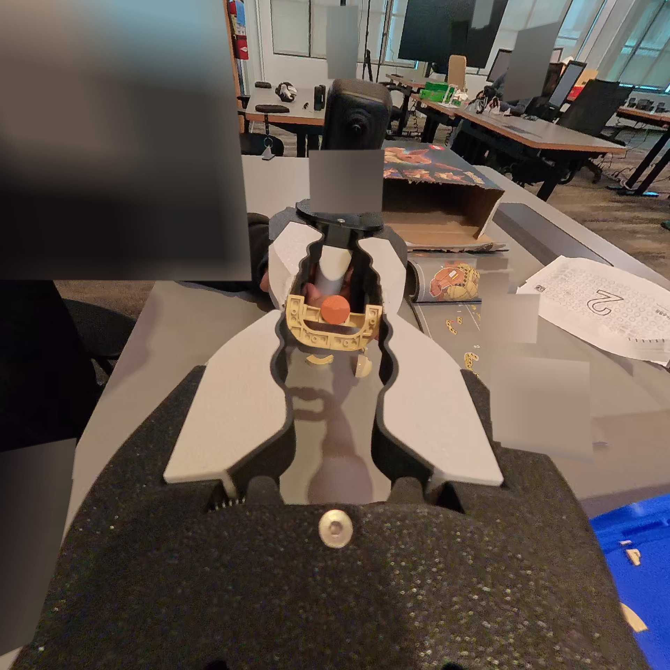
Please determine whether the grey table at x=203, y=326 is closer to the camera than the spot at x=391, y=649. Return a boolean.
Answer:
False
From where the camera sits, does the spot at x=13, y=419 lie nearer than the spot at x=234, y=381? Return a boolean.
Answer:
False
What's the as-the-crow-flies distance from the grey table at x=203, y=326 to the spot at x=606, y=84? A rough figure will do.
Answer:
Roughly 3584 mm.
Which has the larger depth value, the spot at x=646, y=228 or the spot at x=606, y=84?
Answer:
The spot at x=646, y=228.
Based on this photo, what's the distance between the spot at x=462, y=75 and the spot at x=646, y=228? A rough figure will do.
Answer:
Roughly 2385 mm.
